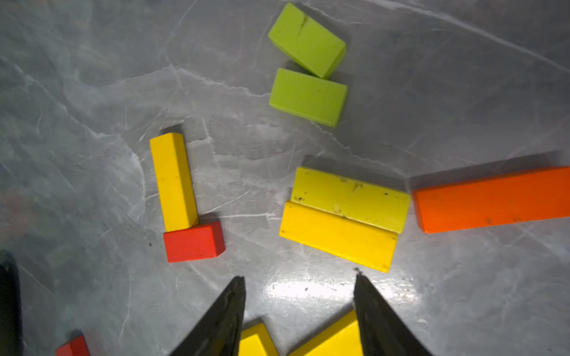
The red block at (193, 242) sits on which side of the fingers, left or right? That's left.
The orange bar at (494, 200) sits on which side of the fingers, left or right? That's right.
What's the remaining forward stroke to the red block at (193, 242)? Approximately 8.5 cm.
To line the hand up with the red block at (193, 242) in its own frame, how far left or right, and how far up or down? Shift 9.7 cm left and 5.5 cm down.
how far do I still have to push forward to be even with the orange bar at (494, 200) Roughly 5.2 cm.
